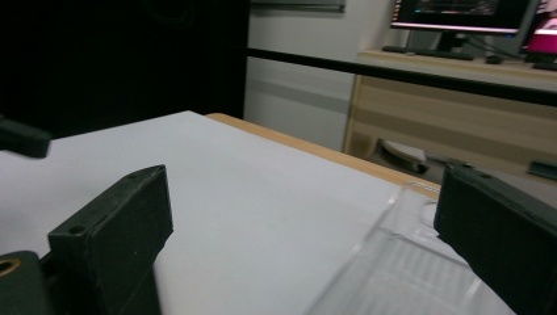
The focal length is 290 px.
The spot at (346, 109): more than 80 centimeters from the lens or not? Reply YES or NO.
YES
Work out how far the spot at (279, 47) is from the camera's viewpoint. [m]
1.677 meters
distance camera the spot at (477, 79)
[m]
1.159 meters
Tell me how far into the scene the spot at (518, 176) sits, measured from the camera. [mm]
1216 millimeters
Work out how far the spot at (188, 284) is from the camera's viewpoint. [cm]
25.8 centimeters
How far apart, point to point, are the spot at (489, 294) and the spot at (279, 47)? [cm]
162.1 centimeters
